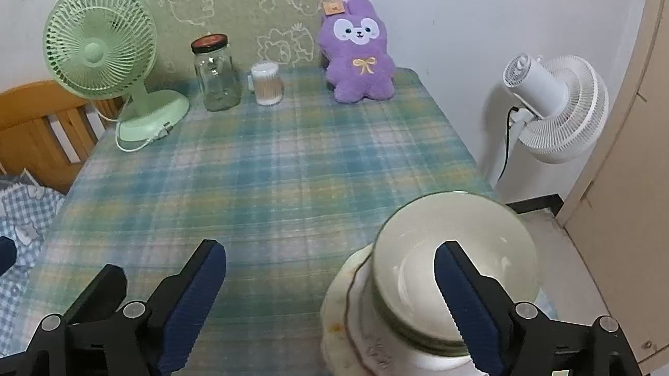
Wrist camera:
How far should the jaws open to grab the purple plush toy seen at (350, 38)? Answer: About 120 mm.
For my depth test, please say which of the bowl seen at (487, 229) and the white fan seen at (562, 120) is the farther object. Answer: The white fan.
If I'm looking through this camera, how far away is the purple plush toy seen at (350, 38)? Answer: About 577 mm.
